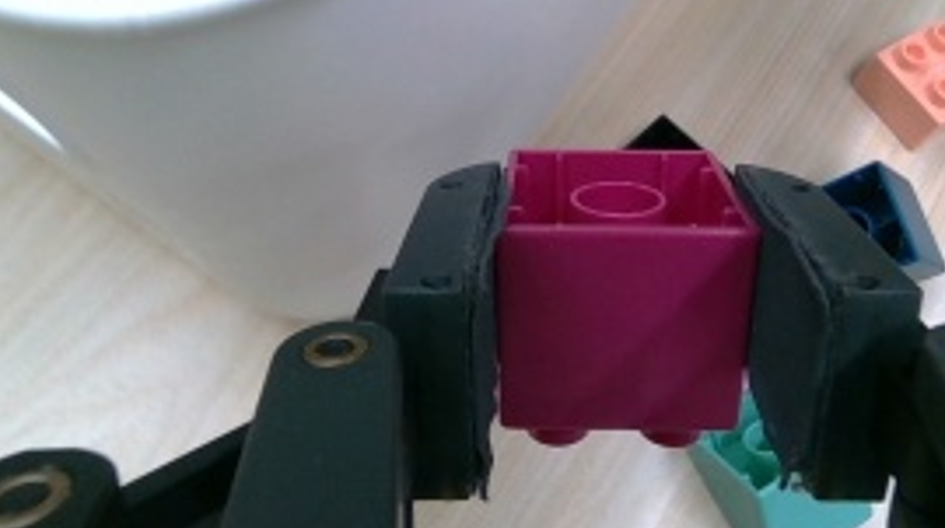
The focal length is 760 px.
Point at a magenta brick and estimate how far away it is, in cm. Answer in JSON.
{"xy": [624, 253], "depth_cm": 8.6}
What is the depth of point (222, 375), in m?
0.207
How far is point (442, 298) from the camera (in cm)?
7.2
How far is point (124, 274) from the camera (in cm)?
21.7
